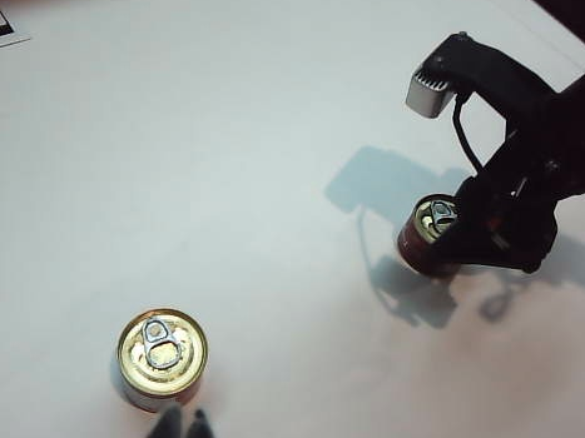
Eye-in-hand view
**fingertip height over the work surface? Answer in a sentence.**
To bring its tips level with the work surface, the hand must descend 27.2 cm.

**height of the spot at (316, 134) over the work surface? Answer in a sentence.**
Relative to the work surface, the height of the spot at (316, 134) is 0.0 cm.

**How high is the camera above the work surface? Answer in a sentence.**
The lens's height over the work surface is 37.1 cm.

